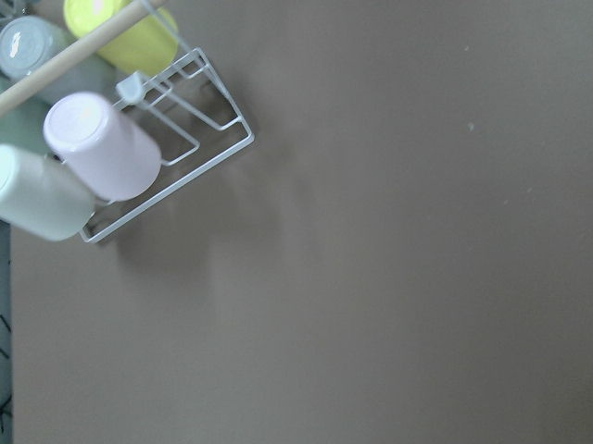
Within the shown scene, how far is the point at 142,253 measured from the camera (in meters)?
0.489

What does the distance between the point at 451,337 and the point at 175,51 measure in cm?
38.8

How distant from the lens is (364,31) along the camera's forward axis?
0.476m

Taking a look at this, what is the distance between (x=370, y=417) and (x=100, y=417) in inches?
11.51

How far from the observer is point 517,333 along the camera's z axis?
0.405 metres

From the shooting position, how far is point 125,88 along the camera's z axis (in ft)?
1.107

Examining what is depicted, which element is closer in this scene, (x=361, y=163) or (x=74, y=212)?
(x=74, y=212)

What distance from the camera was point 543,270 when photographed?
408 millimetres

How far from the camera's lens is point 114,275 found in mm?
492

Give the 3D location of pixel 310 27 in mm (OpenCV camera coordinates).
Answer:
(16, -224, 489)

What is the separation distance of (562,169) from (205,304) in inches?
15.24

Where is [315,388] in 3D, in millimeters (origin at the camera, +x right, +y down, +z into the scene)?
(18, 165, 433)

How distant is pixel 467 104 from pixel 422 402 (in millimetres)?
301

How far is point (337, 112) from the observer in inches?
18.45

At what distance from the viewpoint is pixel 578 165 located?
415 mm

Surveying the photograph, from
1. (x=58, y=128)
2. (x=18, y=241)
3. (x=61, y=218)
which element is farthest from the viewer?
(x=18, y=241)

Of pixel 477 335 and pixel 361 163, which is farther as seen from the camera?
pixel 361 163

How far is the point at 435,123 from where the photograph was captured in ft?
1.466

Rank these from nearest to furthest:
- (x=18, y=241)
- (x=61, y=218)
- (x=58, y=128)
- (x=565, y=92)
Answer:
(x=58, y=128) < (x=61, y=218) < (x=565, y=92) < (x=18, y=241)

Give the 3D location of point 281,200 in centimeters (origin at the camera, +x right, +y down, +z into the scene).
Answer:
(-1.7, -2.6, 46.7)

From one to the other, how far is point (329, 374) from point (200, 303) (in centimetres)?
15.5

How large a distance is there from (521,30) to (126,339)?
0.535 meters

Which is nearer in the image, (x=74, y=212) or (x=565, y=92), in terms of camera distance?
(x=74, y=212)
